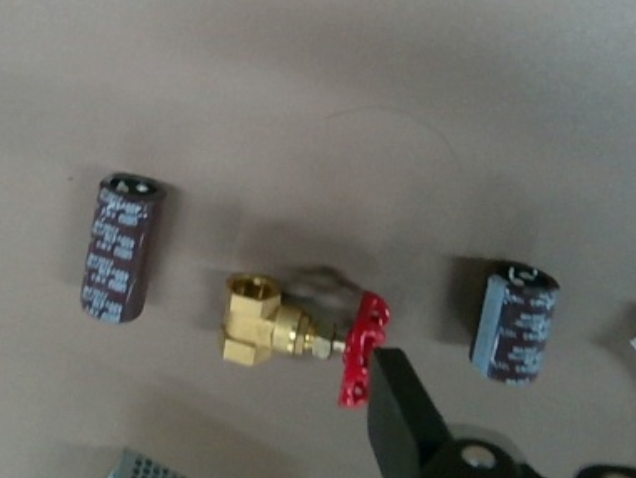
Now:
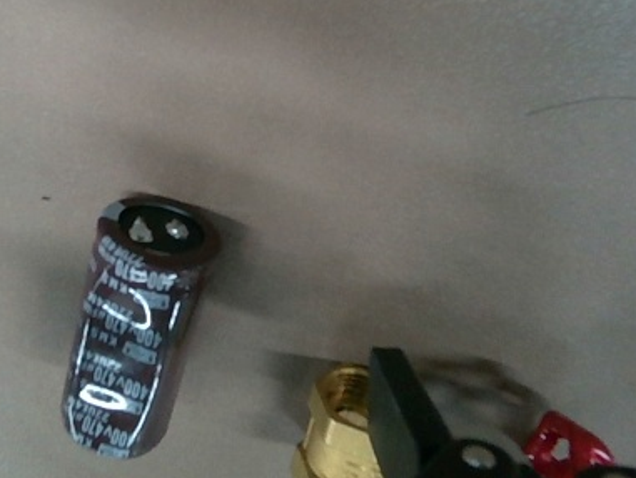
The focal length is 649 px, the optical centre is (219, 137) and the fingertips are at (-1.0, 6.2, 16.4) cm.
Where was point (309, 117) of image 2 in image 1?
[211, 124]
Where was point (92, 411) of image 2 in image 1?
[98, 293]
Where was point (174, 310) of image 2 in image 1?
[141, 226]
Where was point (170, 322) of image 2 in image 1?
[140, 235]
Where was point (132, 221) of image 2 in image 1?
[117, 183]
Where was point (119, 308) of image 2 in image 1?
[111, 227]
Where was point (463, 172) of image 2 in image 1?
[298, 152]
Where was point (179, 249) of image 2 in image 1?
[143, 194]
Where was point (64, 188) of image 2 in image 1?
[79, 171]
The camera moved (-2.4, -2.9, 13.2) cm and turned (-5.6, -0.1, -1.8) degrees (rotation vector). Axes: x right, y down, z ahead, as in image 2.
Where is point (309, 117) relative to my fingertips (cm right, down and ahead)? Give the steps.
In image 1: (211, 124)
Lens distortion: small
With the camera's turn undone = (211, 124) rotated by (5.6, 0.1, 1.8) degrees = (213, 60)
Shift in x = 213 - 309 = -96 px
Pixels from centre = 213 - 219 = -6 px
Depth = (focal length · move right - pixels from centre · move ahead) / shift = (649 · (-2.4) - (-6) · 13.2) / (-96) = (-1557.6 - (-79.2)) / (-96) = -1478.4 / (-96) = 15.4 cm
Right of the camera = (x - centre x) · depth / focal length = (309 - 219) · 15.4 / 649 = 2.1 cm
Down from the camera = (y - centre y) · depth / focal length = (117 - 137) · 15.4 / 649 = -0.5 cm
Offset = (right, down, depth) - fingertips = (2.1, -0.5, 15.4) - (-1.0, 6.2, 16.4) = (3.1, -6.7, -1.0) cm
Would the fingertips close on that exact spot? no
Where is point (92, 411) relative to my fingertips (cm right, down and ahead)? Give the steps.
In image 1: (98, 293)
Lens distortion: small
With the camera's turn undone = (98, 293) rotated by (5.6, 0.1, 1.8) degrees = (98, 223)
Shift in y = 223 - 411 = -188 px
Pixels from centre = 223 - 137 = 86 px
Depth = (focal length · move down - pixels from centre · move ahead) / shift = (649 · (-2.9) - 86 · 13.2) / (-188) = (-1882.1 - 1135.2) / (-188) = -3017.3 / (-188) = 16.0 cm
Right of the camera = (x - centre x) · depth / focal length = (92 - 219) · 16.0 / 649 = -3.1 cm
Down from the camera = (y - centre y) · depth / focal length = (411 - 137) · 16.0 / 649 = 6.8 cm
Offset = (right, down, depth) - fingertips = (-3.1, 6.8, 16.0) - (-1.0, 6.2, 16.4) = (-2.1, 0.6, -0.4) cm
Would the fingertips close on that exact spot? maybe
